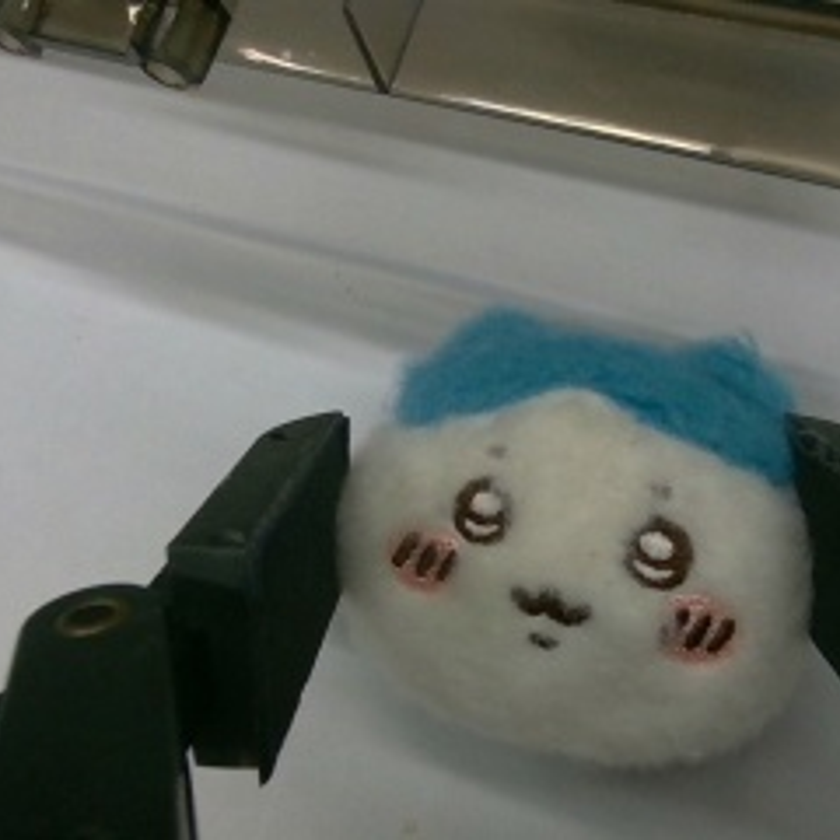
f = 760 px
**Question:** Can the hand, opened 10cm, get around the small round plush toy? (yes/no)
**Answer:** yes

